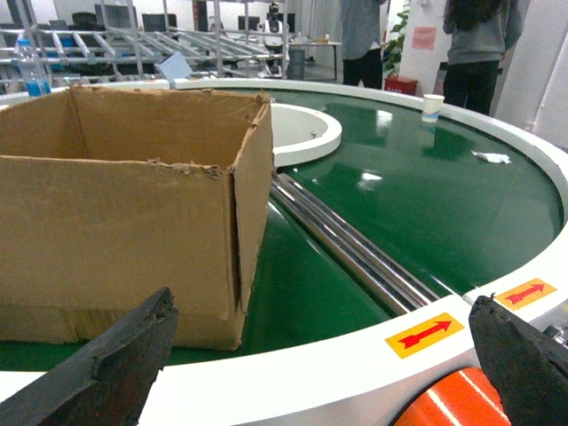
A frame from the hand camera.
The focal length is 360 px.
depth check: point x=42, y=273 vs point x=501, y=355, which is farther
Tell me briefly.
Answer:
Point x=42, y=273, I'd say.
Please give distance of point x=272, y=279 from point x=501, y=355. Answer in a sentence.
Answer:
That's roughly 40.3 centimeters.
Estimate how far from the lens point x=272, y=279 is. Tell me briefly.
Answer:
About 48.0 centimeters.
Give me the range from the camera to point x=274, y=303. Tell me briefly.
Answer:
Estimated at 43.7 centimeters.
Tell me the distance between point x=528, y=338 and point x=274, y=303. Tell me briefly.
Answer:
Close to 37.1 centimeters.
